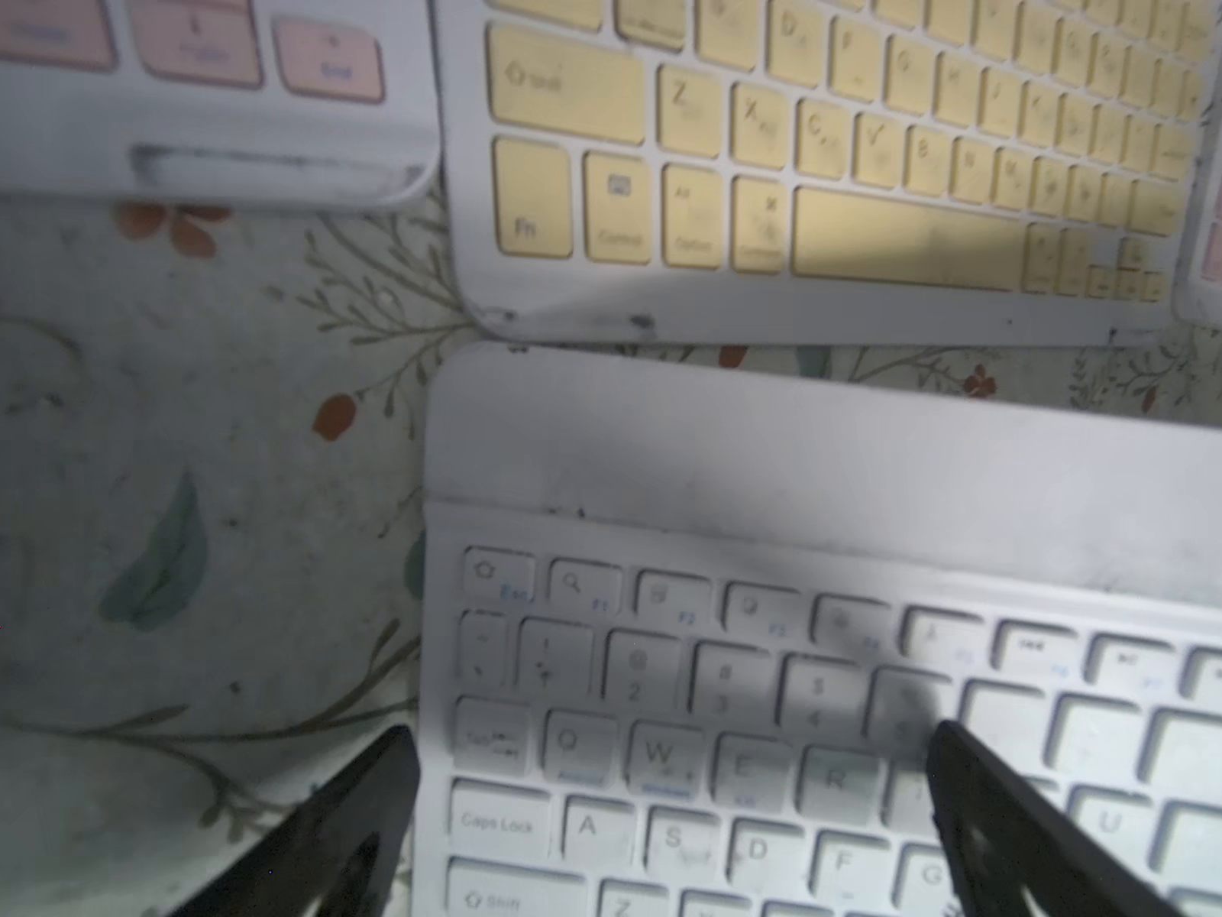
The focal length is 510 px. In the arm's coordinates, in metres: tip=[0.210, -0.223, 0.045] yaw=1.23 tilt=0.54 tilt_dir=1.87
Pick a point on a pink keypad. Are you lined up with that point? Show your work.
Pink keypad: pixel (327, 55)
Spot straight below the gripper: (650, 719)
Error right in the image ≈ -0.048 m
Error up in the image ≈ 0.111 m
Image right, in the arm's axes = (cos(yaw), sin(yaw)) = (cos(1.23), sin(1.23)) = (0.334, 0.942)
Image up, in the arm's axes = (-sin(yaw), cos(yaw)) = (-0.942, 0.334)
Move = error right × image right + error up × image up = -0.048 × (0.334, 0.942) + 0.111 × (-0.942, 0.334) = (-0.121, -0.008) m
New position = tip + move = (0.210, -0.223) + (-0.121, -0.008) = (0.089, -0.231) m
Distance to move = √((-0.121)² + (-0.008)²) = 0.121 m
Lined up (within 0.02 m)? 0.121 ≥ 0.02, so no
